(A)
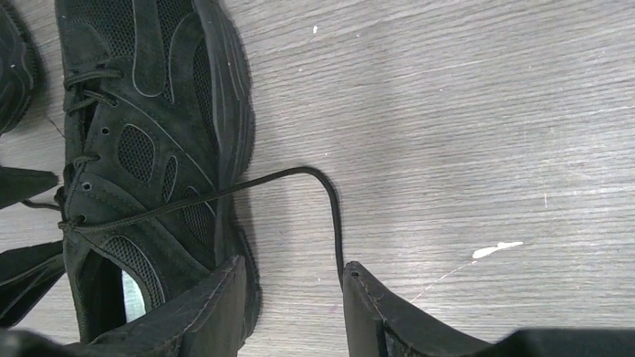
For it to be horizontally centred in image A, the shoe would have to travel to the right.
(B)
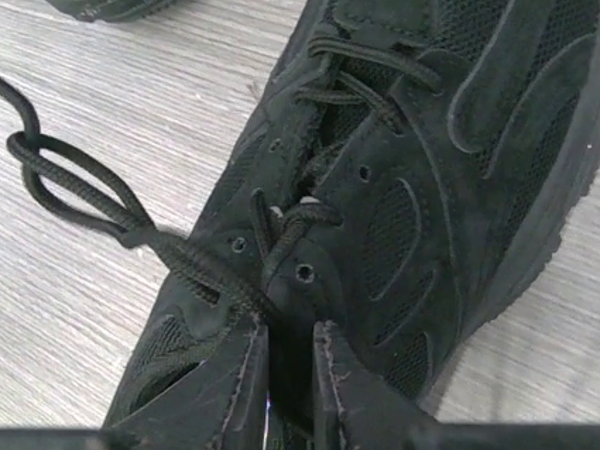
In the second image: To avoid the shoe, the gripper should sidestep left.
